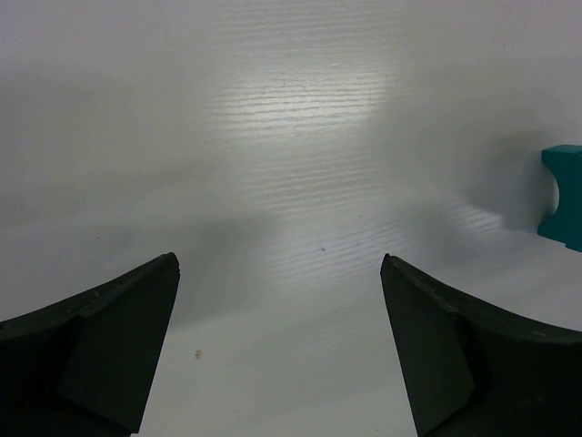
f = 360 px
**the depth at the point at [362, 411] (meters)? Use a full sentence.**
Relative to the camera, the point at [362, 411] sits at a depth of 0.293 meters.

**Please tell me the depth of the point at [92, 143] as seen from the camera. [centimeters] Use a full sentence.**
Measured from the camera, the point at [92, 143] is 18.0 centimeters away.

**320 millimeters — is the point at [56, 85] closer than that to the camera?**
Yes.

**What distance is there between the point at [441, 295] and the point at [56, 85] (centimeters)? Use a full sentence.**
The 3D distance between the point at [441, 295] and the point at [56, 85] comes to 19.0 centimeters.

